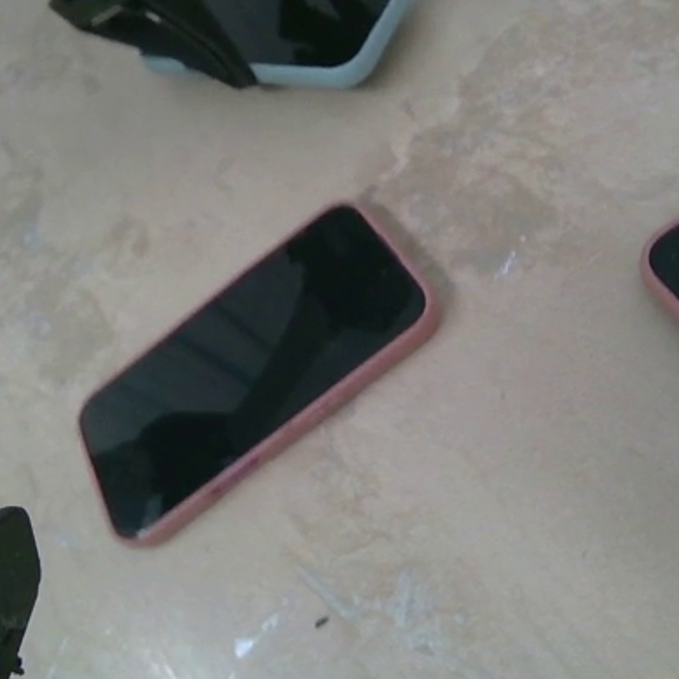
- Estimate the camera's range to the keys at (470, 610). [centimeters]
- no keys in this image
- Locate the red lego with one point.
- not in view
- Where in the image do you see a pink-cased phone, and how far from the camera (in centimeters)?
- (255, 376), 26.1cm
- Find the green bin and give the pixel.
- no green bin in this image
